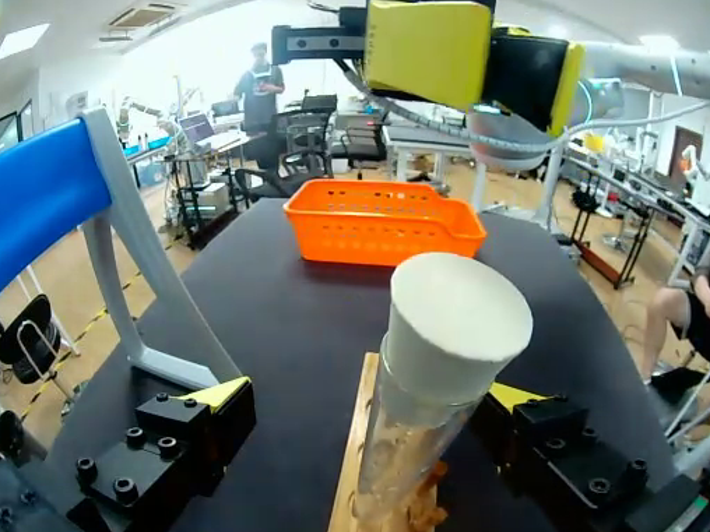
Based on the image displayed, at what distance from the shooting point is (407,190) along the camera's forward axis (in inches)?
20.15

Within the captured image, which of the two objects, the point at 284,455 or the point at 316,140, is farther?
the point at 316,140

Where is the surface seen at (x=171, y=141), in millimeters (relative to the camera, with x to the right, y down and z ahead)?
(-1715, -1173, 2211)

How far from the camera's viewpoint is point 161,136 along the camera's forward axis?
2.465m

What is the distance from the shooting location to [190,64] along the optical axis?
405.6cm

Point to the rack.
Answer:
(341, 518)

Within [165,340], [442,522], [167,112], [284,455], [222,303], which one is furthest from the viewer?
[167,112]

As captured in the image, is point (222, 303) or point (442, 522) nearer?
point (442, 522)

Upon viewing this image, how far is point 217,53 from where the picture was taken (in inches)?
162.73

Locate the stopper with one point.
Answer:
(454, 328)

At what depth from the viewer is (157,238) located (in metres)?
0.175

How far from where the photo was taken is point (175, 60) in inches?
148.03

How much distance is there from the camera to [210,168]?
2.892 m

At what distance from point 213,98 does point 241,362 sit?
616.1 centimetres

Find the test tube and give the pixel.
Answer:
(407, 462)

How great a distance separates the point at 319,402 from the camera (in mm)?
258

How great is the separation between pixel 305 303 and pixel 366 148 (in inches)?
91.14

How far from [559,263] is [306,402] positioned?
497mm

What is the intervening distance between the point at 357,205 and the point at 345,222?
0.483 ft

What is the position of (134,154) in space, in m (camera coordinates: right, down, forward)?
(-2.247, -1.159, 2.258)
